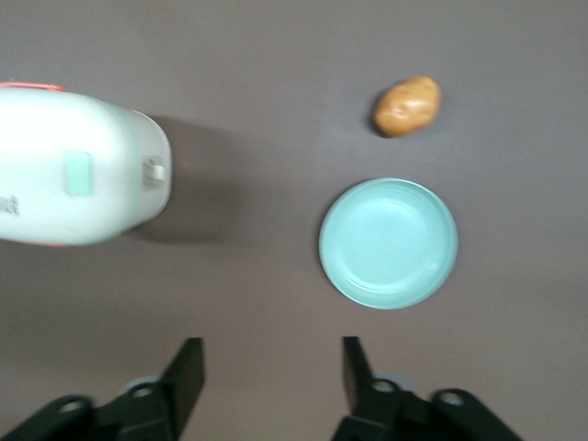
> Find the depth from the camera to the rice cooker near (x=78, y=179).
13.8 inches.
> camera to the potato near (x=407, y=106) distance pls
18.0 inches.
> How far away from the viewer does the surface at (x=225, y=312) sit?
22.3 inches.
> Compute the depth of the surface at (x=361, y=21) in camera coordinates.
19.3 inches.
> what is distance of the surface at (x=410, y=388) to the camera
23.0 inches.
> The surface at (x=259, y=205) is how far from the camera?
21.1 inches.
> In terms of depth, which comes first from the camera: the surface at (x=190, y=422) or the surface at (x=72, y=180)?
The surface at (x=72, y=180).
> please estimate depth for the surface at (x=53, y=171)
13.7 inches.
